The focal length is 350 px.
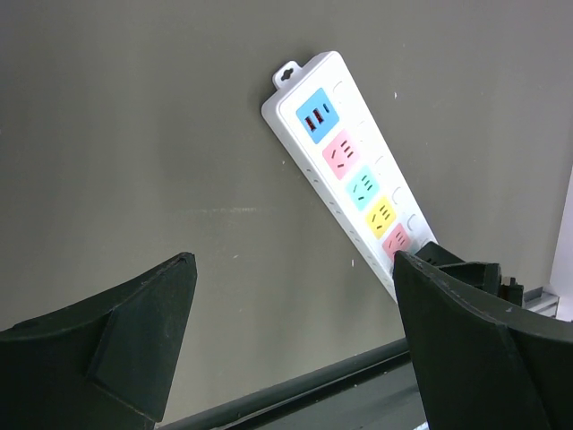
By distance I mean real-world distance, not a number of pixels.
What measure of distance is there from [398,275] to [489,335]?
0.215 feet

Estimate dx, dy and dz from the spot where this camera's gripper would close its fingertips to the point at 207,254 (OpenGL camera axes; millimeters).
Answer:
(-71, -14, -142)

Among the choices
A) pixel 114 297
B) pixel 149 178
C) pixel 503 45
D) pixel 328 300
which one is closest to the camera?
pixel 114 297

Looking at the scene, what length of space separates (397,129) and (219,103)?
8.15 inches

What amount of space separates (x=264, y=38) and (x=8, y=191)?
212mm

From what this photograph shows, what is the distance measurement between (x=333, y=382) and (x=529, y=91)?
0.51m

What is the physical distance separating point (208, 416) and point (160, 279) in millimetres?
272

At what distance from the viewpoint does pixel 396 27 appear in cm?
35.9

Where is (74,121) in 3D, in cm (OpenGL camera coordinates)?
(-14.0, 6.1, -22.5)

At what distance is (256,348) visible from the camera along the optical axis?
33.6 centimetres

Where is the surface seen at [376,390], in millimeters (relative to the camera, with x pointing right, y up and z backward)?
(110, -225, -448)

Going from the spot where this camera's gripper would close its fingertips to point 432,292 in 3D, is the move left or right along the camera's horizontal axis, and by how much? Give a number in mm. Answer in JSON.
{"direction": "right", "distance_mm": 42}

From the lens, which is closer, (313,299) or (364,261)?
(313,299)

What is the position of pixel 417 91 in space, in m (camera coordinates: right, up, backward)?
(0.143, 0.140, -0.394)

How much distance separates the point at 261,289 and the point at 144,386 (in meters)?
0.23

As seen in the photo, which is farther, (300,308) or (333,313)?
(333,313)

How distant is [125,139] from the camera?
0.24 metres

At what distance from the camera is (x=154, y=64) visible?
24.4 centimetres

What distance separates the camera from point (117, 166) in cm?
24.3

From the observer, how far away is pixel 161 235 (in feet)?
0.88

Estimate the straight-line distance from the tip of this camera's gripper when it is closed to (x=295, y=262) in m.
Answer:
0.20

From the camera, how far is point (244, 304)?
320 millimetres

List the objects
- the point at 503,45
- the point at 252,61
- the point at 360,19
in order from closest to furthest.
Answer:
the point at 252,61, the point at 360,19, the point at 503,45

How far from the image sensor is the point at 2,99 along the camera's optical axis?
0.668ft

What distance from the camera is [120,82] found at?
23.5cm

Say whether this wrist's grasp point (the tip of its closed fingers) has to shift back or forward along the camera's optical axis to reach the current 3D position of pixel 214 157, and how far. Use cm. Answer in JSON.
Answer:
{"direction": "forward", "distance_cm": 13.0}

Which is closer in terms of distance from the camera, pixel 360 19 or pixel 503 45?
pixel 360 19
